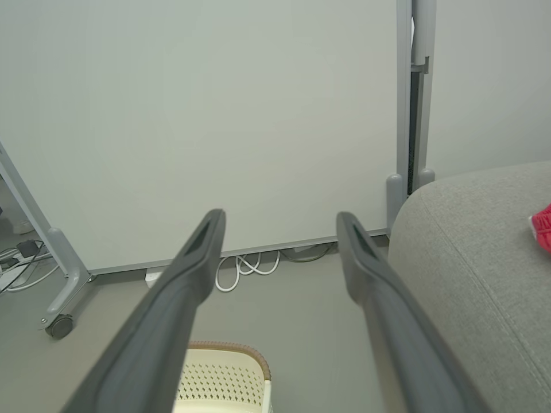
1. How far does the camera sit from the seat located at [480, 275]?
The depth is 264 mm.
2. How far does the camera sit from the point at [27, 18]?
The depth is 547 mm.
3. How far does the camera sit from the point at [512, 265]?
The depth is 251 mm.
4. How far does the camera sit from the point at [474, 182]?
The depth is 388 mm.
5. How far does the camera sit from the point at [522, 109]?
The depth is 605 mm.
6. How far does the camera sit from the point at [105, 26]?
The depth is 552 mm.
